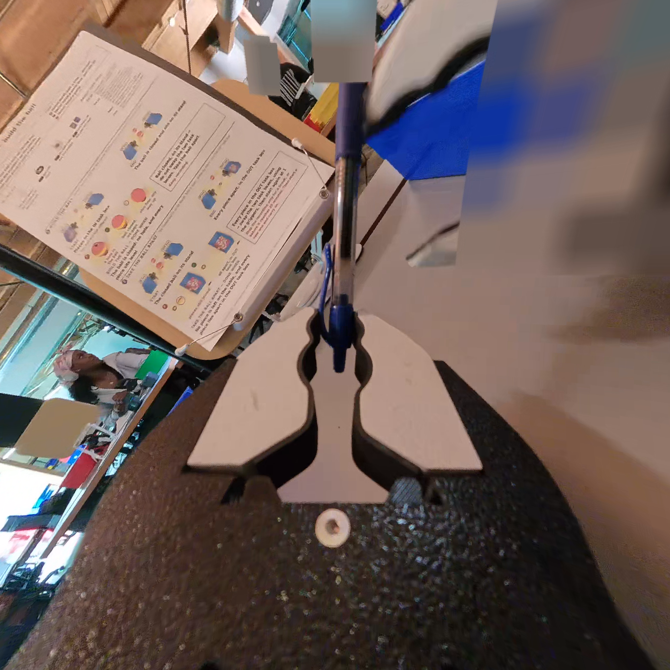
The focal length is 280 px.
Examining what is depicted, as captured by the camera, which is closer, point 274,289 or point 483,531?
point 483,531

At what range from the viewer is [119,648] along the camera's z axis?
37 millimetres

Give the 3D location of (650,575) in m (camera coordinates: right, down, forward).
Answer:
(0.110, 0.084, 0.098)

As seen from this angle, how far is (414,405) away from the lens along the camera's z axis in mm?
77

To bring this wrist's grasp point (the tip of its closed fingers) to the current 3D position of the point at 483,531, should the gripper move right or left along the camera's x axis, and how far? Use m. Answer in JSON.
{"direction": "right", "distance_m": 0.026}

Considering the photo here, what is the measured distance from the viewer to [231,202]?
36.6 centimetres

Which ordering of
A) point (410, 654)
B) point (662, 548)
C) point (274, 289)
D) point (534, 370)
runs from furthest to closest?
point (274, 289) > point (534, 370) > point (662, 548) > point (410, 654)

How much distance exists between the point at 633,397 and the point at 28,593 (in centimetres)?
409.0

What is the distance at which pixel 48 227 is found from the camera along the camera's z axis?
1.201ft

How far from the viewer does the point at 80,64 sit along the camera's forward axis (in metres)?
0.40

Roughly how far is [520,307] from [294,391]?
17.6 centimetres

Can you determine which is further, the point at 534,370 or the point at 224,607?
the point at 534,370

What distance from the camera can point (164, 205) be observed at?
0.36m

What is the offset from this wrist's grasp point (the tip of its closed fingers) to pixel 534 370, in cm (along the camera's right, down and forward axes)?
(11.5, 3.1, 1.8)

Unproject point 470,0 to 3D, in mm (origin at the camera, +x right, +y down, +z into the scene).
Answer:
(42, -102, 86)

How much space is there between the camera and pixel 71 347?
453.2cm

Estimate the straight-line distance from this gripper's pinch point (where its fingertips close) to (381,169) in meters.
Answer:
0.57

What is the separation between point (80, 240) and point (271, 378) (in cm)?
43.4

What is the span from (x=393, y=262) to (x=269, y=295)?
0.16 meters

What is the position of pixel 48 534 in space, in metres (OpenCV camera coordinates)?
(-3.519, 2.448, 3.451)

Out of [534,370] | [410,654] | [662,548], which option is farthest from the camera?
[534,370]

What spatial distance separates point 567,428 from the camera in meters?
0.14

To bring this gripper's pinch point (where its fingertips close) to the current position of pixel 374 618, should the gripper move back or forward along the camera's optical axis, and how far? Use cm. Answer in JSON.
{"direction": "back", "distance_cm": 10.3}

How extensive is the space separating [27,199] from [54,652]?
1.800ft

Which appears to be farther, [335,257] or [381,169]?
[381,169]

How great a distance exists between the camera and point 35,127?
1.283ft

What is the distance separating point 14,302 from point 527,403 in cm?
749.8
